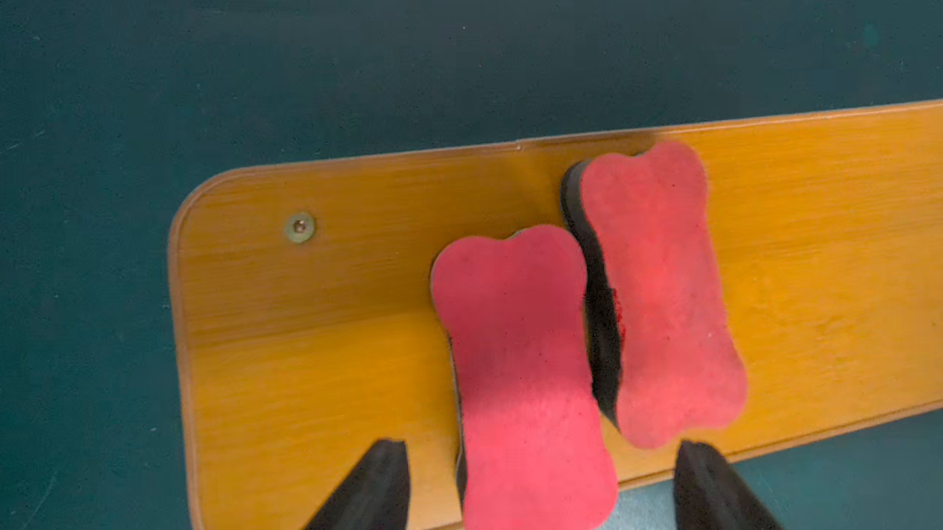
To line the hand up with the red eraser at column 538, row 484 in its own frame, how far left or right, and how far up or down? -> It's 0.1 centimeters to the left and 2.3 centimeters down in the gripper's frame.
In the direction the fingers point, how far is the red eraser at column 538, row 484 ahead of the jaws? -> Estimated 1.3 centimeters.
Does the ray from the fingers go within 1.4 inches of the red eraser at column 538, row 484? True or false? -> True
